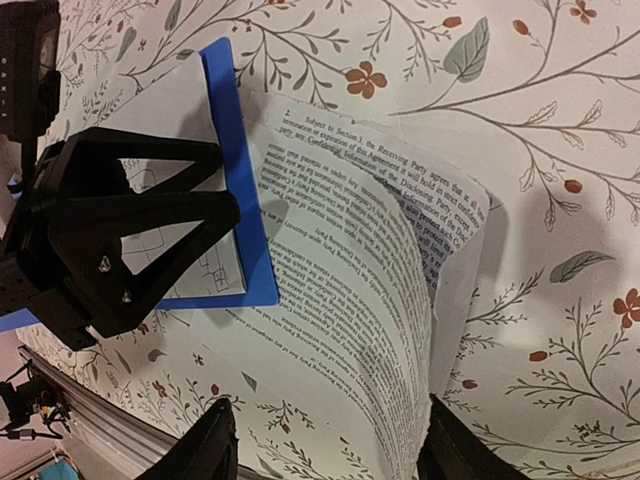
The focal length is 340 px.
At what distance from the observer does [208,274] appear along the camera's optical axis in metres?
0.201

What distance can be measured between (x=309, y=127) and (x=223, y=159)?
0.183 feet

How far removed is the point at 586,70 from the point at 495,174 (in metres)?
0.064

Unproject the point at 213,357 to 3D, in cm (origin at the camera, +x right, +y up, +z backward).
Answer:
(-7.5, -8.3, -21.9)

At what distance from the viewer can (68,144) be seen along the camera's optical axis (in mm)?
140

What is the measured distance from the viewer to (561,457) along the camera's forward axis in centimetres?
12.7

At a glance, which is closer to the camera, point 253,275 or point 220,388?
point 253,275

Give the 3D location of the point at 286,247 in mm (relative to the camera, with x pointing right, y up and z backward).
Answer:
(-18, -5, -177)

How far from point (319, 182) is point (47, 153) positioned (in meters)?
0.150

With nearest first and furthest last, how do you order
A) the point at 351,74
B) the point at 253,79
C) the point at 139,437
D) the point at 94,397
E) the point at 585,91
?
1. the point at 585,91
2. the point at 351,74
3. the point at 253,79
4. the point at 139,437
5. the point at 94,397

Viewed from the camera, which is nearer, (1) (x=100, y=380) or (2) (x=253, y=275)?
(2) (x=253, y=275)

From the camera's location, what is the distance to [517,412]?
13.7cm

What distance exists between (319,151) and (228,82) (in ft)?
0.236

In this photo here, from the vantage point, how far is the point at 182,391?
0.247m

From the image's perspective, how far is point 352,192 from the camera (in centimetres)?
15.6

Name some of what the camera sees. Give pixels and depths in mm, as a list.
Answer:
- files (330,290): 170 mm

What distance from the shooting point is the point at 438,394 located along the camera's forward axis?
153 mm

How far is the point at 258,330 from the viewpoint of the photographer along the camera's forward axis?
0.196 metres
